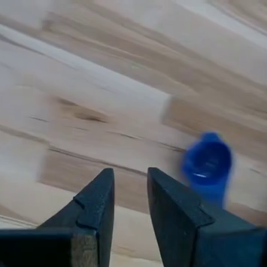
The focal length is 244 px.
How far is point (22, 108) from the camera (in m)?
0.24
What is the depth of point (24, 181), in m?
0.25
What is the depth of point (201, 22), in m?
0.26
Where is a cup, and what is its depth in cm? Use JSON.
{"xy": [207, 161], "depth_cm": 26.2}
